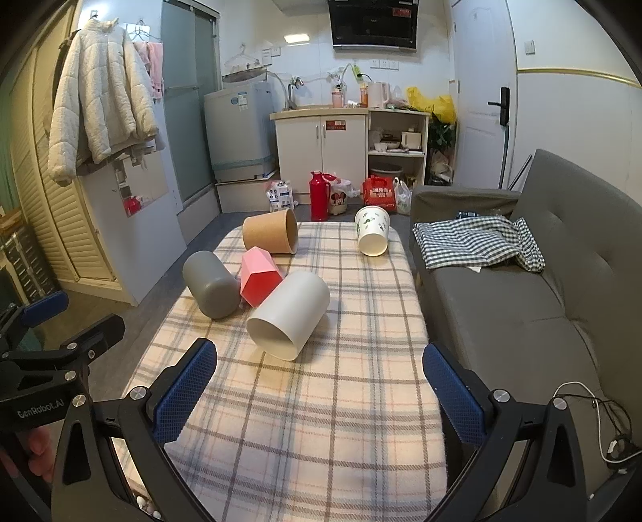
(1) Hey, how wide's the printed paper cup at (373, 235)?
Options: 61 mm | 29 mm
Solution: 61 mm
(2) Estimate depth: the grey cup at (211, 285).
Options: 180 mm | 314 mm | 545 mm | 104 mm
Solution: 314 mm
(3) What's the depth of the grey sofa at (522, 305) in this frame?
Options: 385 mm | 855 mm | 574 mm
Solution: 574 mm
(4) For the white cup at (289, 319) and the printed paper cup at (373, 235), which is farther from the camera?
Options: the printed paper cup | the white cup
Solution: the printed paper cup
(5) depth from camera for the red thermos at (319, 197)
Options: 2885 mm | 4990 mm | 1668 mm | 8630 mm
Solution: 1668 mm
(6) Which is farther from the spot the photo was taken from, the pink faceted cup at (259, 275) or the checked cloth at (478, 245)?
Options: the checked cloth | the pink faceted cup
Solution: the checked cloth
